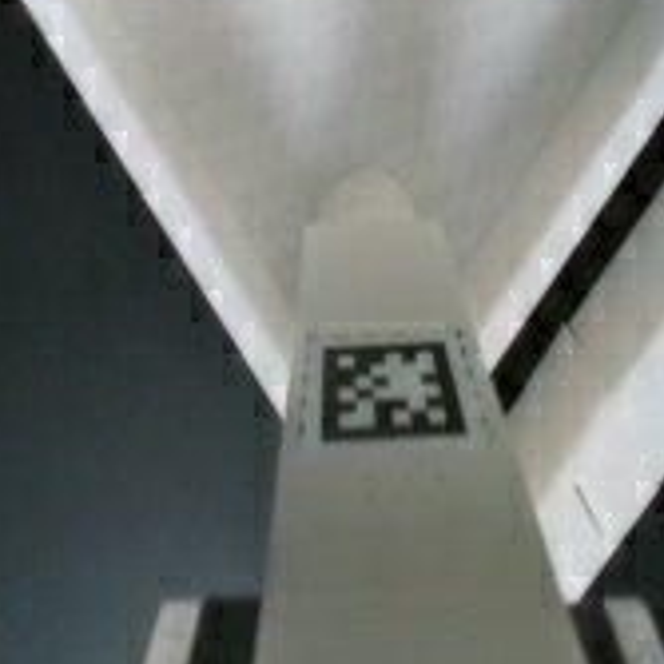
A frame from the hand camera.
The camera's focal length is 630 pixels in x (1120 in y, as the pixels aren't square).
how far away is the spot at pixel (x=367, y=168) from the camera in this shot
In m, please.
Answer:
0.167 m
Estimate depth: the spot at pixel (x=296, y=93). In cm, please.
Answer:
16.3 cm
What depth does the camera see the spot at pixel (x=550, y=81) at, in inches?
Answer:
6.5 in
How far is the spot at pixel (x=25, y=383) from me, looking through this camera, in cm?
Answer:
17.9 cm
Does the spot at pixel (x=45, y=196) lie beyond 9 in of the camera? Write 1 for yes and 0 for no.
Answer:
0
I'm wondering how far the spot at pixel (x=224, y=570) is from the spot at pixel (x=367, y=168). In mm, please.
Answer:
81 mm
